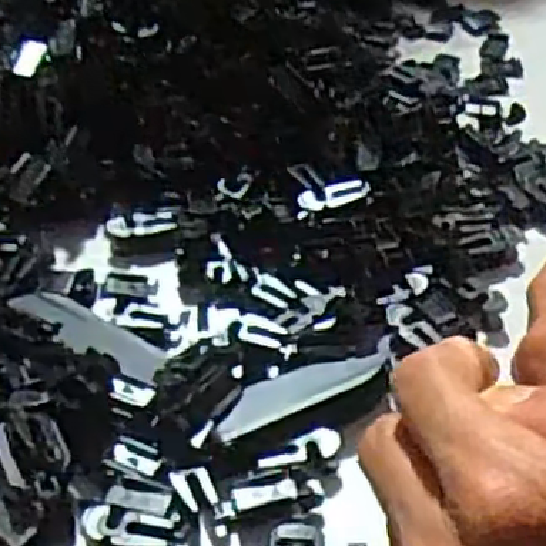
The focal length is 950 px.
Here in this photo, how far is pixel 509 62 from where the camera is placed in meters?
0.467

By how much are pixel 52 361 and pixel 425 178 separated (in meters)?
0.161

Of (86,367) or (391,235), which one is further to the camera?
(391,235)

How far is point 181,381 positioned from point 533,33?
0.957ft

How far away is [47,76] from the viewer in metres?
0.383

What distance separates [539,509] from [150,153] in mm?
247

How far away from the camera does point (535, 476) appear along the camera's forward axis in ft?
0.598

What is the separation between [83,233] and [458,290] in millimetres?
148

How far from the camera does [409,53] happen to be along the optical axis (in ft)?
1.553

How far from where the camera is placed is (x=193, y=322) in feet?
1.147

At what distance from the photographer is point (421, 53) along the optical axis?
0.478 metres

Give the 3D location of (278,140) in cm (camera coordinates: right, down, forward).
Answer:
(0.3, -5.4, 38.6)

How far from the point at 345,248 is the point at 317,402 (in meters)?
0.070

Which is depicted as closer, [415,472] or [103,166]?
[415,472]

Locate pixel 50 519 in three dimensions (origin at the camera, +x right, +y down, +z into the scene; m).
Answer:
(-0.066, 0.073, 0.290)

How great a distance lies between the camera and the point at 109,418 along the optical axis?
0.994 feet

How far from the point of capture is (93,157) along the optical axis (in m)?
0.380

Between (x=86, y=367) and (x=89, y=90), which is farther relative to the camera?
(x=89, y=90)

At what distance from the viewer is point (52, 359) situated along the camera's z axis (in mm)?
314

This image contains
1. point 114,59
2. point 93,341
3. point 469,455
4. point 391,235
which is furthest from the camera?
point 114,59

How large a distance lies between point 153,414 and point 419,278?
111 mm

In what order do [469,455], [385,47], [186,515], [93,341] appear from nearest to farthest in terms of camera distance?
[469,455] → [186,515] → [93,341] → [385,47]

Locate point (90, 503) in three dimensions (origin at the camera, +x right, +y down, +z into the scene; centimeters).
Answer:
(-5.4, 6.9, 28.9)
